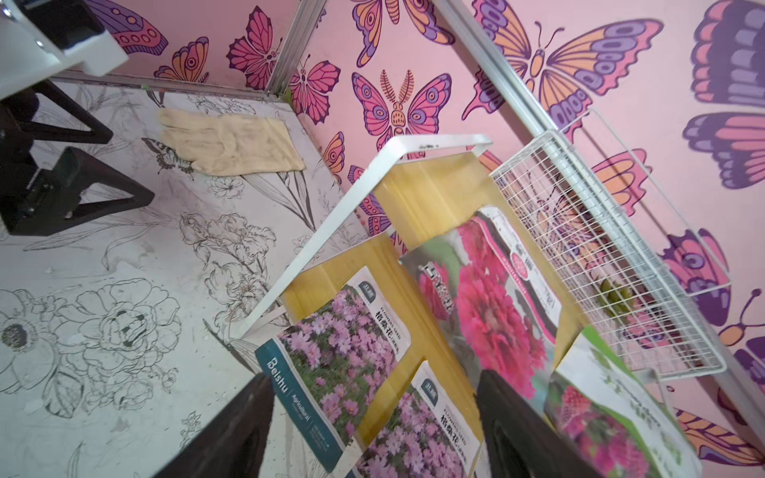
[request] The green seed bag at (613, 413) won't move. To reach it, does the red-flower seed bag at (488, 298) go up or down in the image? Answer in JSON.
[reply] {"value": "down"}
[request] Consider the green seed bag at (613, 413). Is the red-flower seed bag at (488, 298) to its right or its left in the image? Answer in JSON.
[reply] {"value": "left"}
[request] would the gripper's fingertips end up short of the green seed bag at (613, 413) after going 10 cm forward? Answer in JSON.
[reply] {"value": false}
